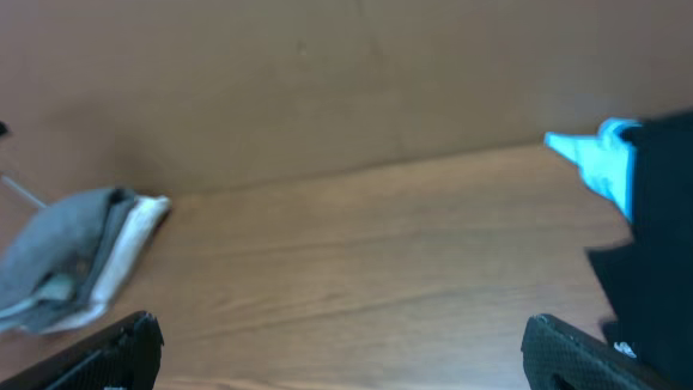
Query: Need depth of the point at (x=26, y=336) from the camera. No need to be exact. Write numbers in words.
Result: Six hundred ninety-one millimetres.
Query: Less than 500 millimetres from the camera: is that where the point at (x=225, y=269) is?
Result: Nope.
Query: Let me know the depth of the point at (x=441, y=44). No need to be exact. Write numbers in words.
Result: Five hundred forty millimetres.
Query: The point at (x=644, y=196) to the point at (x=26, y=336), how far? No need to be exact. Write numbers in words.
Result: One thousand two millimetres.
Query: Need depth of the point at (x=644, y=196) from the camera. No need to be exact. Write numbers in words.
Result: Four hundred seventy-eight millimetres.
Query: Who's farther from the camera here, the point at (x=529, y=65) or the point at (x=87, y=231)?
Result: The point at (x=87, y=231).
